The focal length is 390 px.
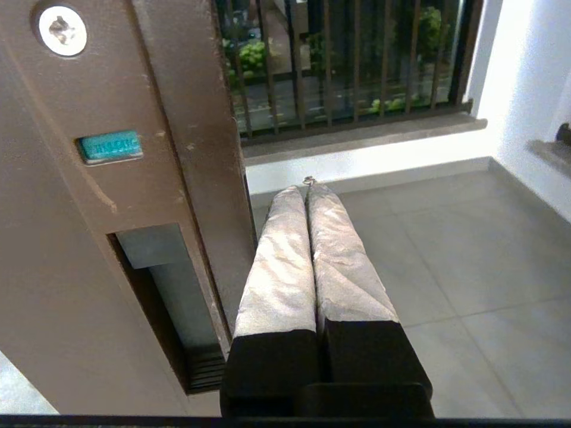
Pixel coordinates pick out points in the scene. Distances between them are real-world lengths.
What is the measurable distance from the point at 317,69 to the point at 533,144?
37.86 inches

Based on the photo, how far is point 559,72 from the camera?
4.829 feet

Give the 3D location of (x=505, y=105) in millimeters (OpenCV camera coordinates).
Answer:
(961, -475, 1722)

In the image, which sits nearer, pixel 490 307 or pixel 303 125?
pixel 490 307

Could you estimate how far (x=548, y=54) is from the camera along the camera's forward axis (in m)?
1.496

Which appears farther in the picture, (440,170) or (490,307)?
(440,170)

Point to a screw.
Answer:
(61, 29)

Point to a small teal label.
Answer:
(109,147)

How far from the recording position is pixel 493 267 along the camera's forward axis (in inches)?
57.82

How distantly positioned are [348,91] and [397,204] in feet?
1.887

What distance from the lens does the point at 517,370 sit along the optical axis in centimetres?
116.5

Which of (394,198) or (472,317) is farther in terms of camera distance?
(394,198)

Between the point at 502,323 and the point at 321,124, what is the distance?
3.744 ft

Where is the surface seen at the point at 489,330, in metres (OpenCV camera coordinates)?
(0.664, 0.382, 1.273)

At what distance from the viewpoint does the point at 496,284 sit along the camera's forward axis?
4.617ft

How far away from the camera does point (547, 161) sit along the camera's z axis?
5.127 feet

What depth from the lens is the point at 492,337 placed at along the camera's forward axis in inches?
49.34

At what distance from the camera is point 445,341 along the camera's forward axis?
49.37 inches

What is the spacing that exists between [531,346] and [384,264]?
1.749 feet
